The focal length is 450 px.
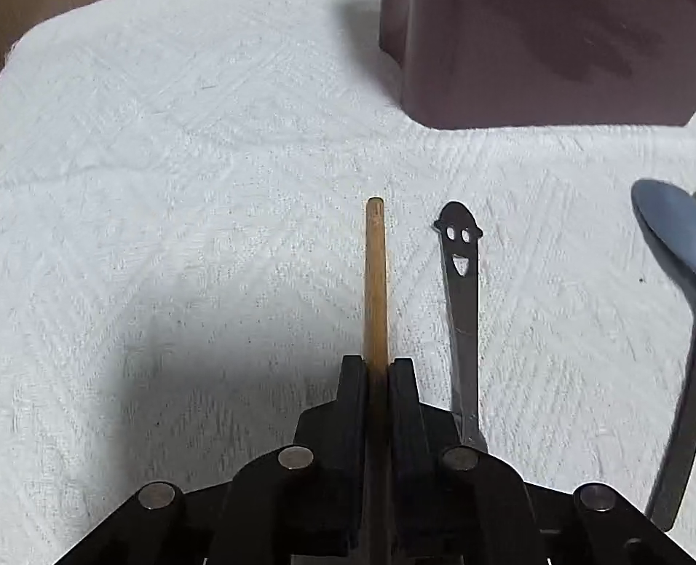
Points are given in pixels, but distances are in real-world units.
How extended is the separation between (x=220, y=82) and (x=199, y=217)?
79 millimetres

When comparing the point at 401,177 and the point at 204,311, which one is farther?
the point at 401,177

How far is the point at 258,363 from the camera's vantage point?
0.430ft

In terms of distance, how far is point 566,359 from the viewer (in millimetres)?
132

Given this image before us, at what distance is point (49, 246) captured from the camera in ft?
0.483

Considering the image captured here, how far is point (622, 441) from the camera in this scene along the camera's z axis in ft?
0.388

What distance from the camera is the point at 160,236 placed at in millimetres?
150

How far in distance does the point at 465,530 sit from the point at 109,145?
192 millimetres

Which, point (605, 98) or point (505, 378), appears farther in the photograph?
point (605, 98)

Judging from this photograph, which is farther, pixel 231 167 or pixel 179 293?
pixel 231 167

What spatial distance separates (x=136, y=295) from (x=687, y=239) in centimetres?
20.6

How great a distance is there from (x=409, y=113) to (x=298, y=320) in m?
0.101

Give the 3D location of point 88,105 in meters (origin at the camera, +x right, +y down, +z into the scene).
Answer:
(-0.132, -0.086, 0.184)

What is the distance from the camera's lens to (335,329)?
0.448 ft

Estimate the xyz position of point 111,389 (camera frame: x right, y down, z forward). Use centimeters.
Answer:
(-7.4, 3.4, 12.5)

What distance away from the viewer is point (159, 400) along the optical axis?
0.407ft

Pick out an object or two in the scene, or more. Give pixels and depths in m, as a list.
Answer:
- smiley-handled utensil [461,270]: 0.146 m
- spoon [461,313]: 0.139 m
- white towel [168,167]: 0.165 m
- wooden chopstick [374,285]: 0.143 m

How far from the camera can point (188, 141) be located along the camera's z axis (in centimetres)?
17.1
